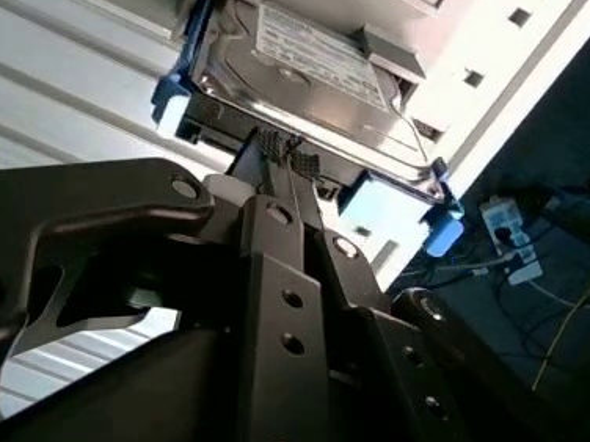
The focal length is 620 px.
nearest to cam (the spot at pixel (562, 237)|the disk seen at (317, 77))	the disk seen at (317, 77)
nearest to cam (the spot at pixel (36, 416)|the spot at pixel (71, 303))	the spot at pixel (36, 416)
point-to-point distance the spot at pixel (295, 422)–the disk seen at (317, 77)	199 mm
the spot at pixel (501, 387) z distance from camera	107 mm
the spot at pixel (264, 298) compared to the spot at pixel (258, 416), nearer	the spot at pixel (258, 416)
estimated depth of the spot at pixel (295, 422)	72 mm
